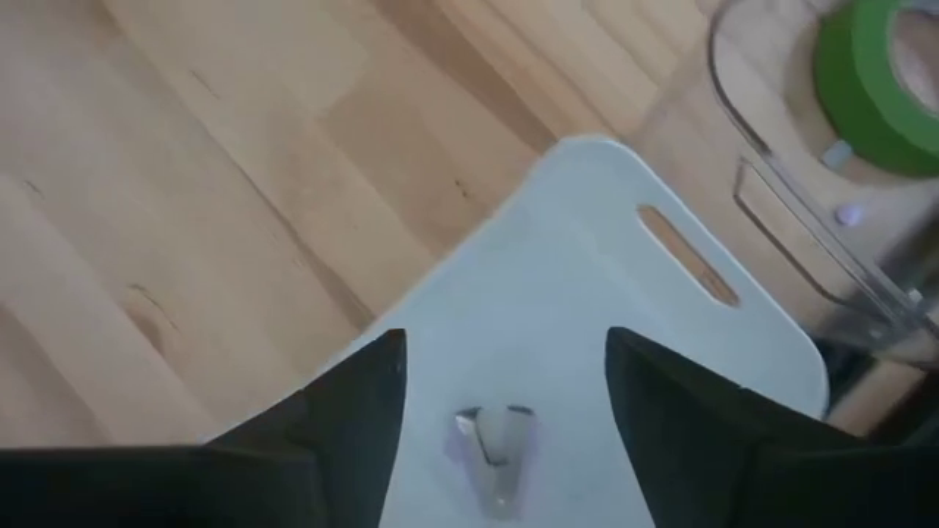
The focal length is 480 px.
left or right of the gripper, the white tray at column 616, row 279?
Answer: Right
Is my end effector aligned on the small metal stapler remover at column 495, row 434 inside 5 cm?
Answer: No
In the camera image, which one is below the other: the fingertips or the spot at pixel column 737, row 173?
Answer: The fingertips
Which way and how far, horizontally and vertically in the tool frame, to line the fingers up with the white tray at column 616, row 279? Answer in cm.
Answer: Right by 6.4 cm, down by 3.3 cm
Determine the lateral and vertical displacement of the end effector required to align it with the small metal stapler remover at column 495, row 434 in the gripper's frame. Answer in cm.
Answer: Right by 0.4 cm, down by 10.4 cm
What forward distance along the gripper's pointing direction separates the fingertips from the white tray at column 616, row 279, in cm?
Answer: About 12.2 cm
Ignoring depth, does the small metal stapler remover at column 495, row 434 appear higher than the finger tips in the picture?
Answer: No
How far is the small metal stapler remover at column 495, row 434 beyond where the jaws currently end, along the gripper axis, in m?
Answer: About 0.094 m
